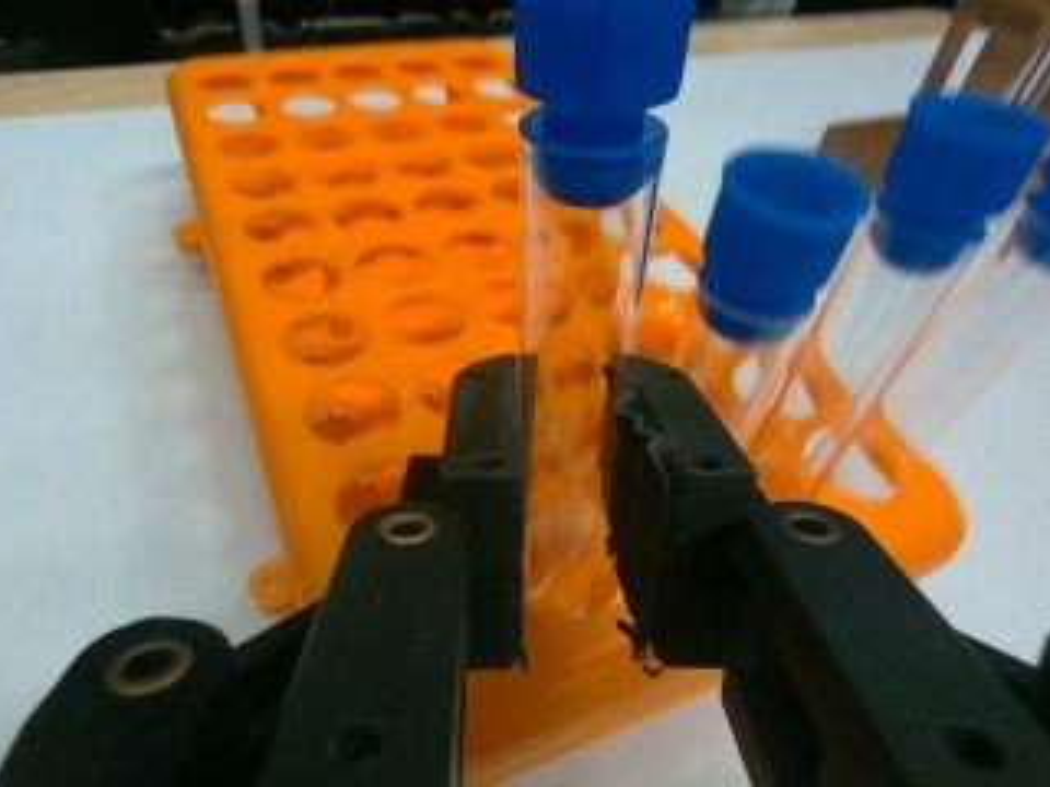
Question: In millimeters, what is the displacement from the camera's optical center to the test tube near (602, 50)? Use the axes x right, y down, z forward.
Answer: (8, -27, 55)

